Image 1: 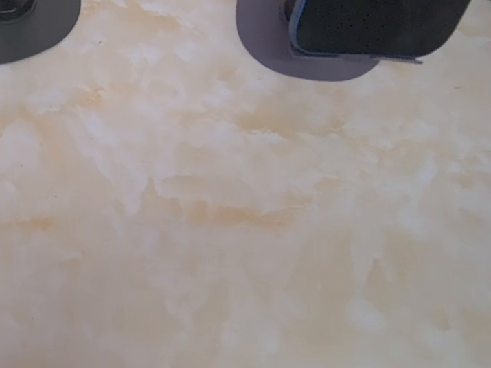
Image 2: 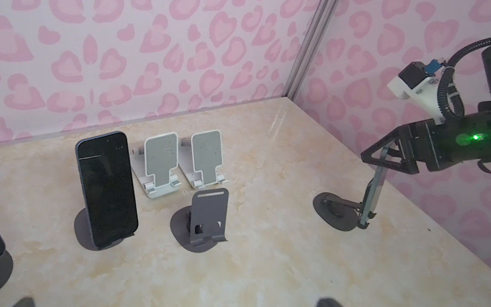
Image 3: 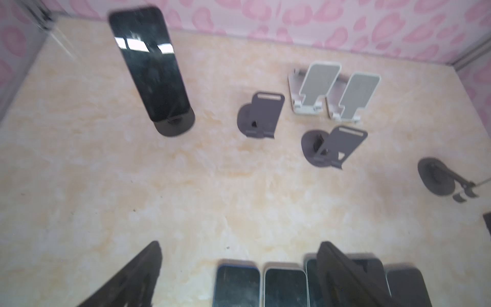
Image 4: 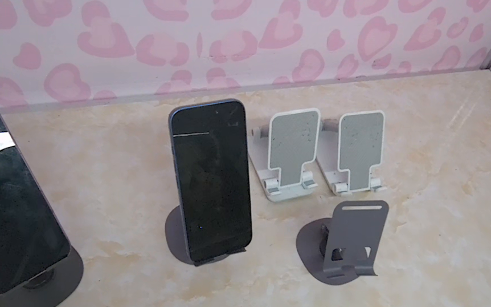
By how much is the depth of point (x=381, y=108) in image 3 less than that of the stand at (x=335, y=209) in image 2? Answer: 199mm
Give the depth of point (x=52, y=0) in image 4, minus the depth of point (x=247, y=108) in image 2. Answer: -328mm
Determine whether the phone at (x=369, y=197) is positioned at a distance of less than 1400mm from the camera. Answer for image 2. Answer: yes
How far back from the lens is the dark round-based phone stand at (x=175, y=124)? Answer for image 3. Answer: about 356mm
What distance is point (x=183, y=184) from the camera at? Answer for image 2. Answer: about 561mm
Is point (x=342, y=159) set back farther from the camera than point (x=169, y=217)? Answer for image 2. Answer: yes
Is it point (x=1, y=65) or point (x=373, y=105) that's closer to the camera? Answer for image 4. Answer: point (x=1, y=65)
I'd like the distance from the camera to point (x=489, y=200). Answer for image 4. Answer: about 527mm
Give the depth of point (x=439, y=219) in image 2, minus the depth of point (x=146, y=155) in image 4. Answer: 265mm
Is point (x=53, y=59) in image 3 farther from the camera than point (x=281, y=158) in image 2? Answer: no
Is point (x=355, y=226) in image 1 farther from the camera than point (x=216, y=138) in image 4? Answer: no
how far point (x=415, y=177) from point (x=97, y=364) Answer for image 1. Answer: about 180mm
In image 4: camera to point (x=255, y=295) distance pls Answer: about 396mm
